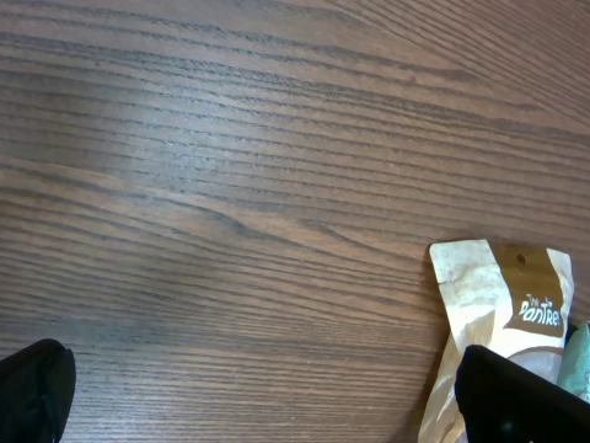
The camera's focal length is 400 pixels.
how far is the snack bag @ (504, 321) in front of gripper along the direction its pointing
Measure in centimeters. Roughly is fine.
13 cm.
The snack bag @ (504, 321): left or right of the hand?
Right.
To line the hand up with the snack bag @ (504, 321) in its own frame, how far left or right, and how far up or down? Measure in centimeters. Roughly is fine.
Right by 16 cm and down by 10 cm.
